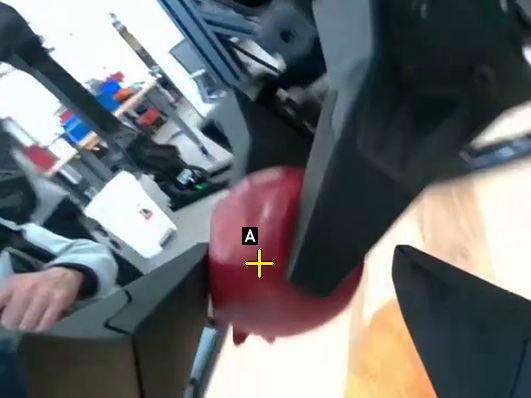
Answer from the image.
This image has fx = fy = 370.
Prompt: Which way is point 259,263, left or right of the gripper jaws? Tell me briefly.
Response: From the hand's current position, point 259,263 is to the left.

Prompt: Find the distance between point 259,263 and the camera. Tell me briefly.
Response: The distance between the lens and point 259,263 is 9.0 cm.

